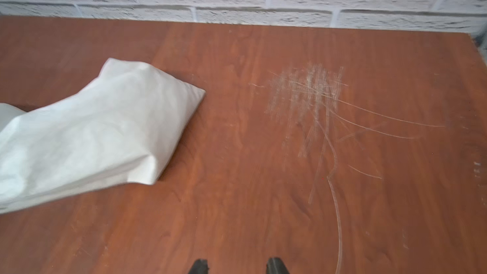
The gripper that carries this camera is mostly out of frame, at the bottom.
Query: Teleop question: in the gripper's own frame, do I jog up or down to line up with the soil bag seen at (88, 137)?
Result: Down.
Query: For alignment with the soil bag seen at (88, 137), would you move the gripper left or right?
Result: Left.
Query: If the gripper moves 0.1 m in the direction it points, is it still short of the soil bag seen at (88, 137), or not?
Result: Yes.
